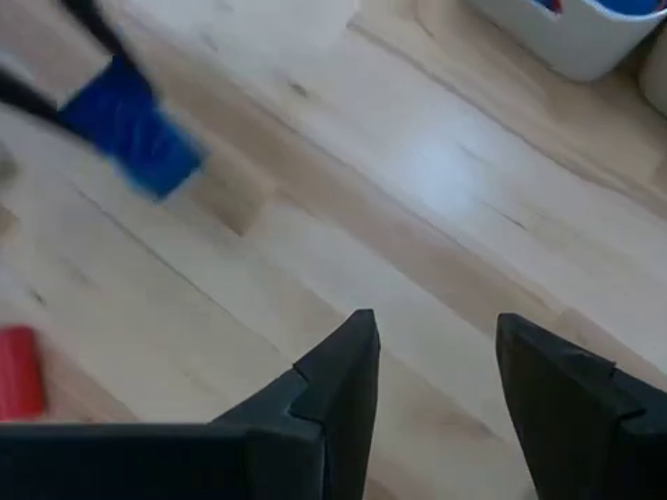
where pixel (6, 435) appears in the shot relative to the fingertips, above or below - below
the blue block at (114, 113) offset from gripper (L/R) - 6 inches left
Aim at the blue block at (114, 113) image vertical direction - up
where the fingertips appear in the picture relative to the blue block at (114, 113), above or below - below
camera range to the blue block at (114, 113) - 8 inches
